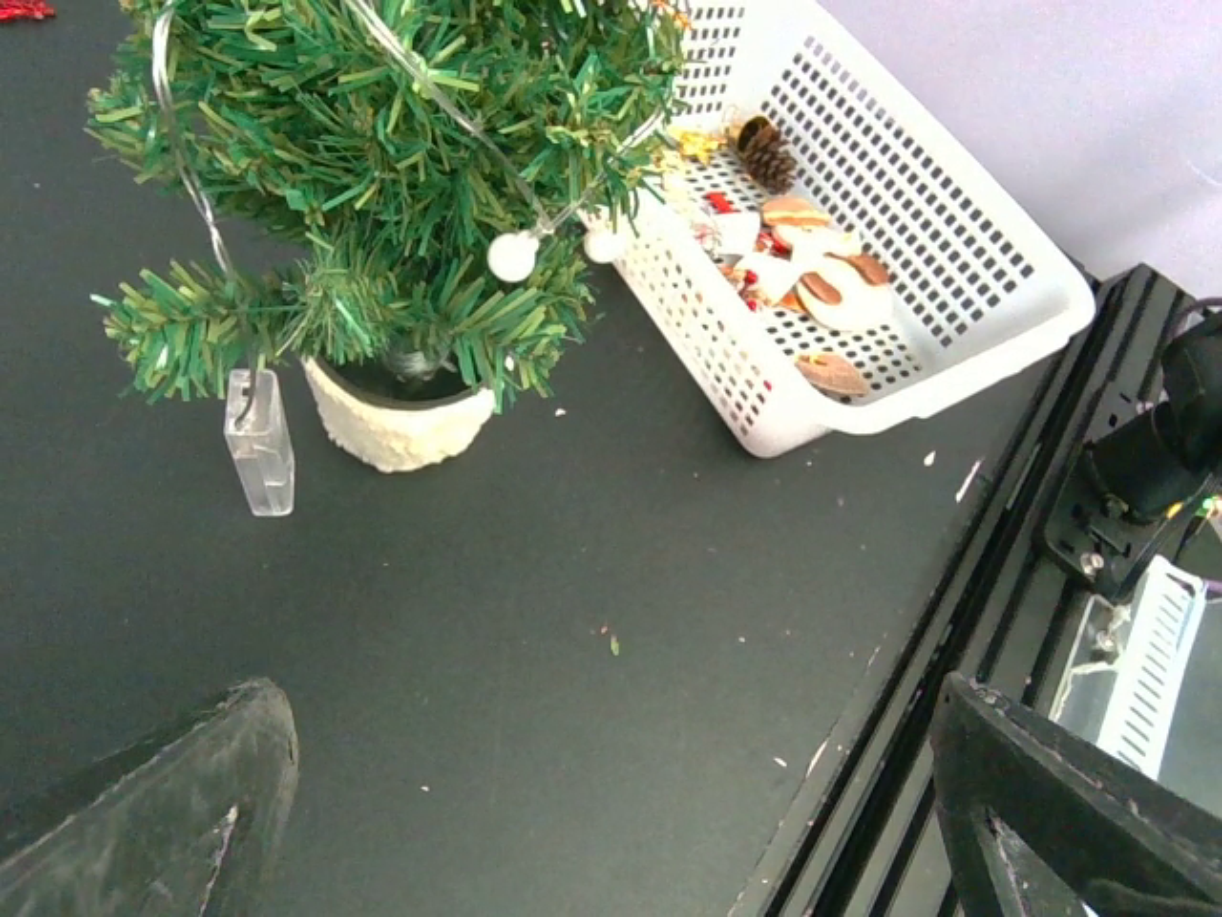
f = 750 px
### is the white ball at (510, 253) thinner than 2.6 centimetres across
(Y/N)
Y

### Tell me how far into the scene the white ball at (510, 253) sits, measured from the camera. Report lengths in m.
0.240 metres

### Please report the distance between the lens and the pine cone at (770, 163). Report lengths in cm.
57.8 centimetres

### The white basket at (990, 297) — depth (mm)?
506 millimetres

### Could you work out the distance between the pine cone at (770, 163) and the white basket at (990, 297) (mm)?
194 millimetres

